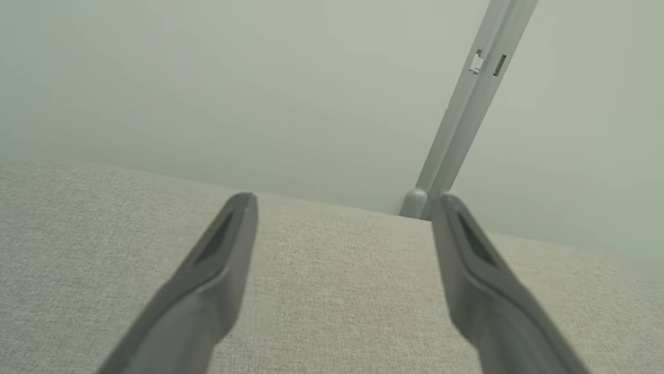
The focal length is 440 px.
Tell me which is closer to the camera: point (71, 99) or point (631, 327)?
point (631, 327)

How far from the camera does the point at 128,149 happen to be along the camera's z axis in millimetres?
673

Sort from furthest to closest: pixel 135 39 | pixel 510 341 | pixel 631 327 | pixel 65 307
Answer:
pixel 135 39
pixel 631 327
pixel 65 307
pixel 510 341

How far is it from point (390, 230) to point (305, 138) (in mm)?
325

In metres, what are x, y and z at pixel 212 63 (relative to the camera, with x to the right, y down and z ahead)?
(-0.169, -0.175, 0.618)

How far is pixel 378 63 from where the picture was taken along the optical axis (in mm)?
642

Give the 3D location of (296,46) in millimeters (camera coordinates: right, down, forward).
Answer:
(-49, -200, 617)

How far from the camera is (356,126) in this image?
69.4 centimetres

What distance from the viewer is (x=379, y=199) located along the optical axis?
2.532 ft

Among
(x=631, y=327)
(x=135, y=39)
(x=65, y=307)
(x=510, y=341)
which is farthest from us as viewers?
(x=135, y=39)

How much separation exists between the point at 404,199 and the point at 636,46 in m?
0.42

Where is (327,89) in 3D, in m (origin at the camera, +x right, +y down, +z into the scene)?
(-0.006, -0.148, 0.656)

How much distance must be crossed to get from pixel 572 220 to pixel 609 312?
477mm

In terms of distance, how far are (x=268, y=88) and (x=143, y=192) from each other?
1.059ft

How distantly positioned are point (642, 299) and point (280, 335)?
0.37 m

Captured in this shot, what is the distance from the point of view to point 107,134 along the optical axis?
2.149ft

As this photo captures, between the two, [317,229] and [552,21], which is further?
[552,21]

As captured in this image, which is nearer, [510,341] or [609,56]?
[510,341]

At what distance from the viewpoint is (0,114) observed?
618mm

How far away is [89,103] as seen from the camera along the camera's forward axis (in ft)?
2.06

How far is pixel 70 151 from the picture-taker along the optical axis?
66.2 cm

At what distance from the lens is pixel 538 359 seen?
0.07 metres

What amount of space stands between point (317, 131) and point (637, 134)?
53.4 centimetres
